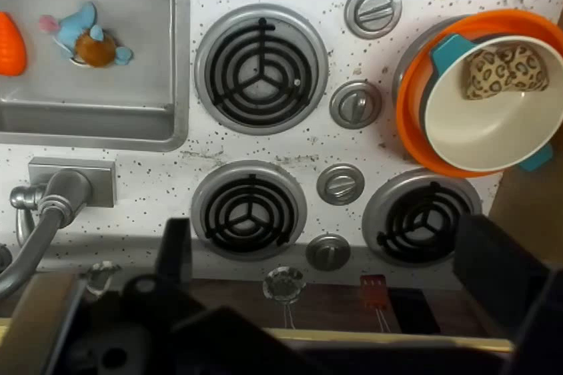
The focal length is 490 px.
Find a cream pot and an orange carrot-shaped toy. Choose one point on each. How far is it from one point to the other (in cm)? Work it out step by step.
Cream pot: at (489, 131), depth: about 48.9 cm
Orange carrot-shaped toy: at (6, 47), depth: about 54.0 cm
Offset in the image plane: about 51.6 cm
Depth offset = 54.0 - 48.9 = 5.1 cm
Total distance = sqrt(offset in the image plane^2 + depth offset^2) = sqrt(51.6^2 + 5.1^2) = 51.9 cm
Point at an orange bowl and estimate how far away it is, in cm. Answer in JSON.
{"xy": [413, 124], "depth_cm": 46.4}
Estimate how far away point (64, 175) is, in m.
0.529
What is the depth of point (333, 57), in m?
0.493
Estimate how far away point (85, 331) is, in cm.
10.3
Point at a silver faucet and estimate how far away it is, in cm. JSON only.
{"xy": [62, 204], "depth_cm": 48.9}
